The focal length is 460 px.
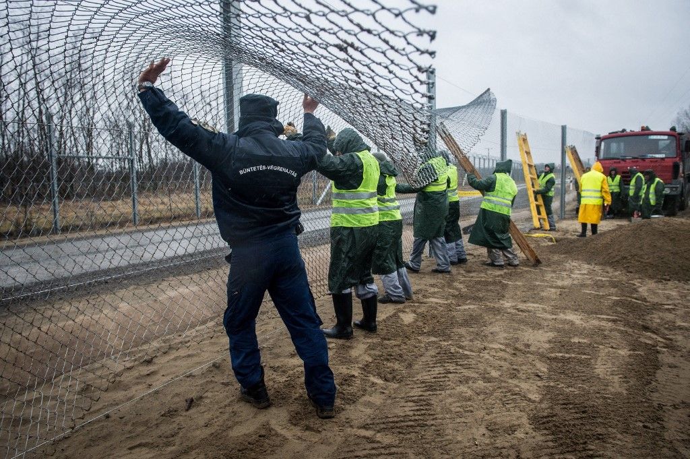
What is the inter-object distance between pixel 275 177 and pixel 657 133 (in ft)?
47.8

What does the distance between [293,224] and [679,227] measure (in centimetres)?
788

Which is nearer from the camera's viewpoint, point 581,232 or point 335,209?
point 335,209

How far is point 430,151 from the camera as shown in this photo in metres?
4.30

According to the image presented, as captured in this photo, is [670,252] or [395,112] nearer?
[395,112]

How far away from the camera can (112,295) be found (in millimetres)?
5199

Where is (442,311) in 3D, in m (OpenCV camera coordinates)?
(1.01, 0.84, 4.75)

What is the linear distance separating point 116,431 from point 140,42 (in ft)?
7.81

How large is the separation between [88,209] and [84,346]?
2077 mm

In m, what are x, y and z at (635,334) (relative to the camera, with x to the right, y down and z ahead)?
(2.57, 0.93, 4.05)

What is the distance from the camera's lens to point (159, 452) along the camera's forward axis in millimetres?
2348

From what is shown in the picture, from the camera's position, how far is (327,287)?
609cm

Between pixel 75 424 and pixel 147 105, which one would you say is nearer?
pixel 147 105

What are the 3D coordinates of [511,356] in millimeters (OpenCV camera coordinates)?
(1279, 971, 3516)

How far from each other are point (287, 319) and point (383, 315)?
2.02 metres

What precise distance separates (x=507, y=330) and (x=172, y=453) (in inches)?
116

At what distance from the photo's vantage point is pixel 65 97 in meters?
2.88

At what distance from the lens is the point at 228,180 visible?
2.49 metres

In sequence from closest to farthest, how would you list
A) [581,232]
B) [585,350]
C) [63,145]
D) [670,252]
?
[585,350] → [63,145] → [670,252] → [581,232]

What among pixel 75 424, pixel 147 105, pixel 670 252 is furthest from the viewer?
pixel 670 252

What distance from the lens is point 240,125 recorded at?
2721 millimetres

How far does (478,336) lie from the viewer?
3955 mm

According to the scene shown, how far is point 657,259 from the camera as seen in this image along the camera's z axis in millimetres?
6840
